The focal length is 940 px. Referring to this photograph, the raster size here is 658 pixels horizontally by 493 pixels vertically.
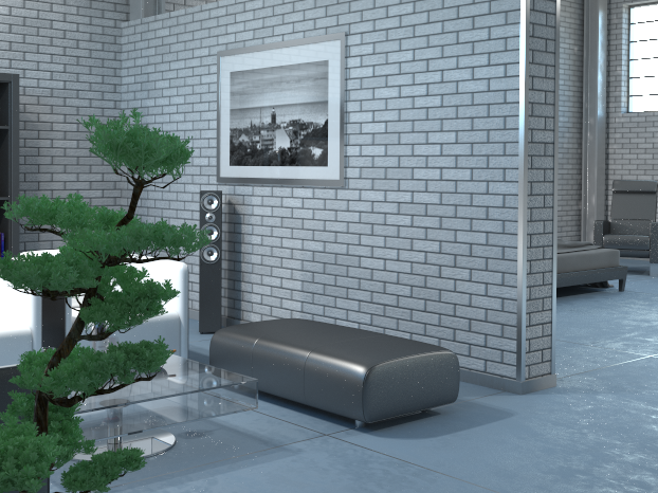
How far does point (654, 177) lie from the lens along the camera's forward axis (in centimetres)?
1240

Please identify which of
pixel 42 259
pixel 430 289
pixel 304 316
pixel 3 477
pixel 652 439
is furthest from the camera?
pixel 304 316

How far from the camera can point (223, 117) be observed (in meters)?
7.15

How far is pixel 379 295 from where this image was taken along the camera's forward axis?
5.95m

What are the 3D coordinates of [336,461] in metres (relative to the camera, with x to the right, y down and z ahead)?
(0.03, 0.90, 3.98)

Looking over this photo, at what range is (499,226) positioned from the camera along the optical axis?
17.0ft

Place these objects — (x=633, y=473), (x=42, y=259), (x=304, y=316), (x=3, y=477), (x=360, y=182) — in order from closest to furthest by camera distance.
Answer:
(x=3, y=477), (x=42, y=259), (x=633, y=473), (x=360, y=182), (x=304, y=316)

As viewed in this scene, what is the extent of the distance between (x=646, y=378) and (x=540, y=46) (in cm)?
206

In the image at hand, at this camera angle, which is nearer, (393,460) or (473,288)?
(393,460)

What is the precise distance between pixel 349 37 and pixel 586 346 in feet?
8.78

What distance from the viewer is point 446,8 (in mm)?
5384

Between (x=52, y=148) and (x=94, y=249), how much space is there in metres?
6.43

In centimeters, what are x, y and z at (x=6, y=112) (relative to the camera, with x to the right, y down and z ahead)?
(-246, -103, 721)

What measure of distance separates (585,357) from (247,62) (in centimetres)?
318

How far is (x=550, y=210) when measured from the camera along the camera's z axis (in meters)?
5.21

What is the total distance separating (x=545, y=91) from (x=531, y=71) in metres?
0.16

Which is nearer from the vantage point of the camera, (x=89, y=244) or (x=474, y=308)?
(x=89, y=244)

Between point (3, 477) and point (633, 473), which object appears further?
point (633, 473)

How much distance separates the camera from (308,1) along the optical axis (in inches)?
250

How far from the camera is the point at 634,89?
12760 mm

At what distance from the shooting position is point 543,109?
511 cm

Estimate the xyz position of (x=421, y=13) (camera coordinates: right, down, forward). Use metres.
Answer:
(0.56, -1.40, 5.54)

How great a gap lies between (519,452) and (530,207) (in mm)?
1502
